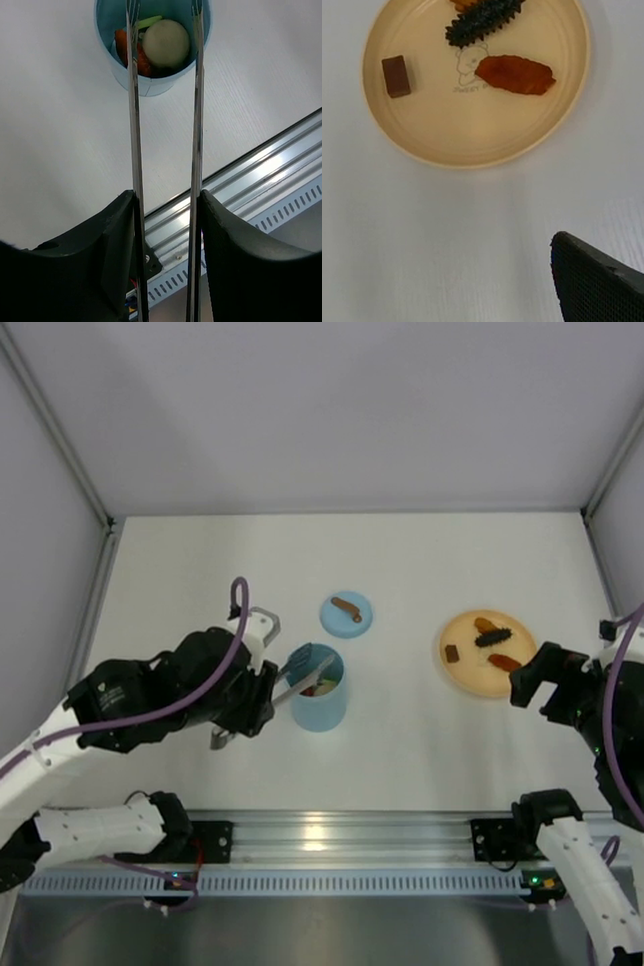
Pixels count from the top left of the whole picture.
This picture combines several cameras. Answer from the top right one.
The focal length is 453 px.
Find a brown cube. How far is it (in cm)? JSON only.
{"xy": [396, 76], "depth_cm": 41.5}
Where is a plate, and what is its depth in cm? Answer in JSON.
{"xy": [458, 131], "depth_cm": 40.2}
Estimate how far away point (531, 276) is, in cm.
36.5
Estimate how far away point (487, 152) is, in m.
0.389
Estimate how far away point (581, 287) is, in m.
0.121
